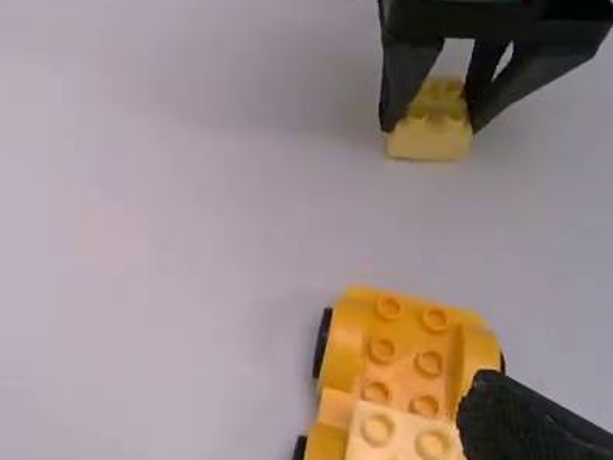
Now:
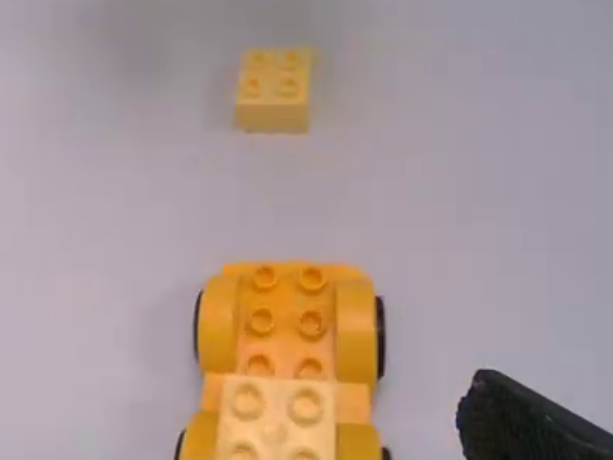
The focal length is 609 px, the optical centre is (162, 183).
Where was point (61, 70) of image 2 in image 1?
[185, 50]
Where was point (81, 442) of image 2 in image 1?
[187, 423]
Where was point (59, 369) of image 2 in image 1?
[170, 350]
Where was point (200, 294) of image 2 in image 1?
[329, 312]
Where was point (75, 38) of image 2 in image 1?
[202, 19]
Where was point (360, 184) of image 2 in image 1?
[479, 228]
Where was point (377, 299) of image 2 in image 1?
[500, 353]
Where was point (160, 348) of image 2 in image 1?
[269, 350]
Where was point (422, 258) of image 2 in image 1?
[533, 314]
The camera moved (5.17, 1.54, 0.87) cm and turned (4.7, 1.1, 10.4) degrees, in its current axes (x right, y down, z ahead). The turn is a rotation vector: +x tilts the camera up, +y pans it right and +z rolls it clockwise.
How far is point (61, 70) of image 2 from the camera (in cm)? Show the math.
Same point in image 1: (185, 50)
Lens distortion: small
Without the rotation = (185, 50) rotated by (-4.7, -1.1, -10.4) degrees = (154, 100)
Parallax in x = 154 - 61 = 93 px
Pixels from centre = 154 - 162 = -8 px
Depth = (focal length * move right - pixels from centre * move ahead) / parallax = (609 * 5.17 - (-8) * 0.87) / 93 = (3148.53 - (-6.96)) / 93 = 3155.49 / 93 = 33.9 cm
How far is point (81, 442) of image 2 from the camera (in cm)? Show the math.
Same point in image 1: (187, 423)
Lens distortion: small
Without the rotation = (187, 423) rotated by (-4.7, -1.1, -10.4) degrees = (225, 474)
Parallax in x = 225 - 81 = 144 px
Pixels from centre = 225 - 162 = 63 px
Depth = (focal length * move right - pixels from centre * move ahead) / parallax = (609 * 5.17 - 63 * 0.87) / 144 = (3148.53 - 54.81) / 144 = 3093.72 / 144 = 21.5 cm
